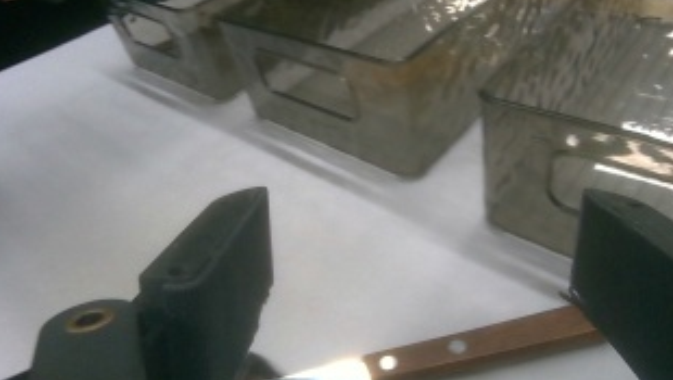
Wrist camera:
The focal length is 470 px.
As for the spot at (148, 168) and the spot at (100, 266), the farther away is the spot at (148, 168).
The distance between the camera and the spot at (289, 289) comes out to 23.2 centimeters.
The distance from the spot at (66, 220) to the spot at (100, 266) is 5.8 centimeters.
